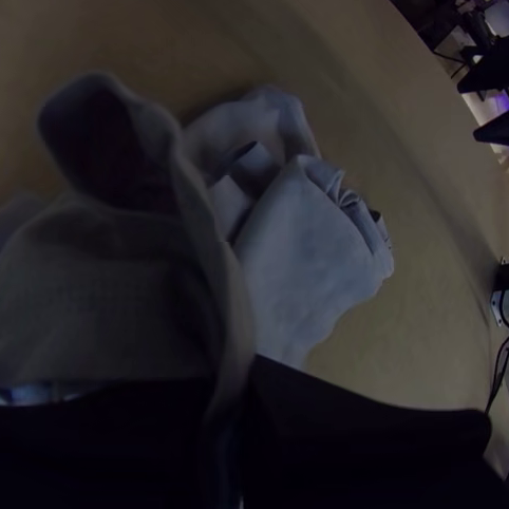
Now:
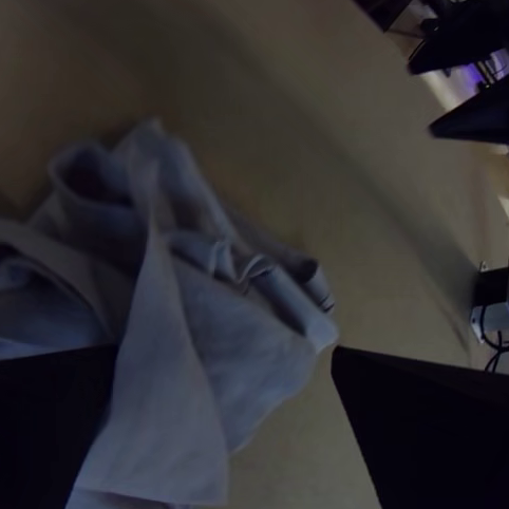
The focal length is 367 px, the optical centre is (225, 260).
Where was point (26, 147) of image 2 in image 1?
[174, 87]
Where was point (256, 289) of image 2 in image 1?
[346, 215]
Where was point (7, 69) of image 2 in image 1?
[154, 27]
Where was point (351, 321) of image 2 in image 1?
[401, 270]
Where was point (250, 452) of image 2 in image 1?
[324, 359]
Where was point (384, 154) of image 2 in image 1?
[429, 150]
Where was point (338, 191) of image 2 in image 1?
[395, 169]
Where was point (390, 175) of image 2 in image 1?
[432, 167]
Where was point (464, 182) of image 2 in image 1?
[491, 187]
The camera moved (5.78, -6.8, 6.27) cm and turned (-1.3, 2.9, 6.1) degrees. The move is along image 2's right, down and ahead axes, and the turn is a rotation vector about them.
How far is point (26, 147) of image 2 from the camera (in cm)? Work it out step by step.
Same point in image 1: (174, 87)
Lens distortion: too large to triangulate
Depth ≈ 20.3 cm
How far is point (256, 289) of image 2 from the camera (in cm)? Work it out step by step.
Same point in image 1: (346, 215)
Lens distortion: too large to triangulate
Depth ≈ 21.6 cm
